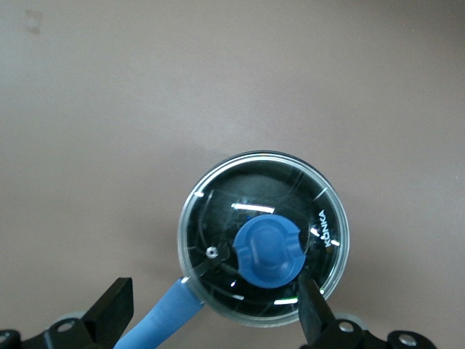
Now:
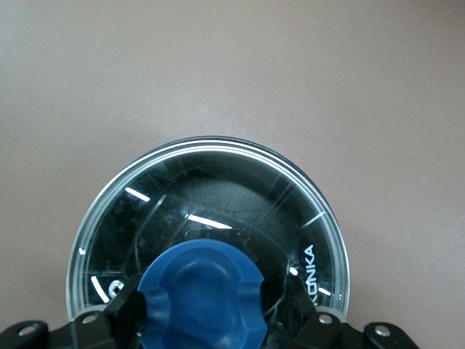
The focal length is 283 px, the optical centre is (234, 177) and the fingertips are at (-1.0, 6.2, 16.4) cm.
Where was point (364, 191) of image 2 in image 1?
[355, 169]
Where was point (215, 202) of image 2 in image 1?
[258, 192]
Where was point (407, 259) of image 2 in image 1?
[391, 212]
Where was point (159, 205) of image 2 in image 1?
[227, 200]
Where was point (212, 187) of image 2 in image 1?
[253, 182]
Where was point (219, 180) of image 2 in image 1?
[254, 176]
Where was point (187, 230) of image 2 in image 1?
[248, 212]
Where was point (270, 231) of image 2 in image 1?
[296, 205]
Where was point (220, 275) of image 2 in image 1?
[276, 232]
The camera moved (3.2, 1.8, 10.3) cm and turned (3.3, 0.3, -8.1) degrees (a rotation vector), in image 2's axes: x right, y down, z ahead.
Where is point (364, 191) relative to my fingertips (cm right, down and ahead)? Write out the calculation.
In image 1: (355, 169)
Lens distortion: small
Corrected for the turn = (355, 169) rotated by (-3.3, -0.3, 8.1) degrees = (352, 202)
Parallax in x = 352 - 364 = -12 px
Pixels from centre = 352 - 234 = 118 px
Depth = (focal length × move right - pixels from centre × move ahead) / parallax = (283 × 3.2 - 118 × 10.3) / (-12) = (905.6 - 1215.4) / (-12) = -309.8 / (-12) = 25.8 cm
Right of the camera = (x - centre x) × depth / focal length = (364 - 234) × 25.8 / 283 = 11.9 cm
Down from the camera = (y - centre y) × depth / focal length = (191 - 177) × 25.8 / 283 = 1.3 cm
Offset = (right, down, depth) - fingertips = (11.9, 1.3, 25.8) - (-1.0, 6.2, 16.4) = (12.9, -4.9, 9.4) cm
If I closed now, would that point be between the fingertips? no
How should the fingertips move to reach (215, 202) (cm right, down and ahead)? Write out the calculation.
In image 1: (258, 192)
Lens distortion: small
Corrected for the turn = (258, 192) rotated by (-3.3, -0.3, 8.1) degrees = (253, 212)
Parallax in x = 253 - 215 = 38 px
Pixels from centre = 253 - 234 = 19 px
Depth = (focal length × move right - pixels from centre × move ahead) / parallax = (283 × 3.2 - 19 × 10.3) / 38 = (905.6 - 195.7) / 38 = 709.9 / 38 = 18.7 cm
Right of the camera = (x - centre x) × depth / focal length = (215 - 234) × 18.7 / 283 = -1.3 cm
Down from the camera = (y - centre y) × depth / focal length = (202 - 177) × 18.7 / 283 = 1.7 cm
Offset = (right, down, depth) - fingertips = (-1.3, 1.7, 18.7) - (-1.0, 6.2, 16.4) = (-0.3, -4.5, 2.3) cm
If I closed now, would that point be between the fingertips? no
